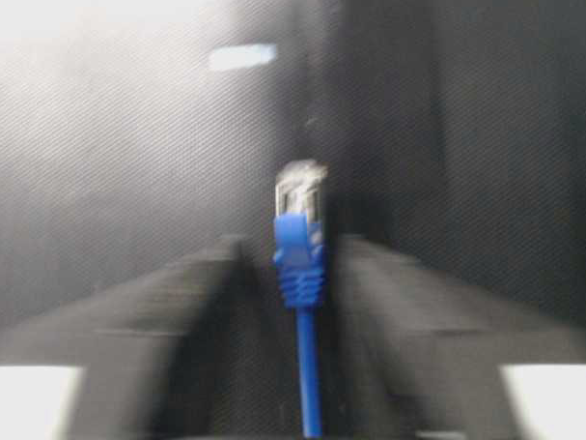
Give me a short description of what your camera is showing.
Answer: A blue cable ending in a connector with a pale, metallic-looking tip runs up from the bottom of the view, between two blurry dark gripper fingers. Behind it is a dark surface with a fine texture, bright with glare at the upper left. A small pale rectangular mark or piece sits near the top.
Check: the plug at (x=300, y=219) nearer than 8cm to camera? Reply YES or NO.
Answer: NO
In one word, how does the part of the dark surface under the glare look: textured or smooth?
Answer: Textured
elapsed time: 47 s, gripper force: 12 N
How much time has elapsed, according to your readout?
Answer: The elapsed time is 47 s.
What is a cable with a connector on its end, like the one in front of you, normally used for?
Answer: Carrying power or data
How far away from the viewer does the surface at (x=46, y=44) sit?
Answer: About 19.2cm
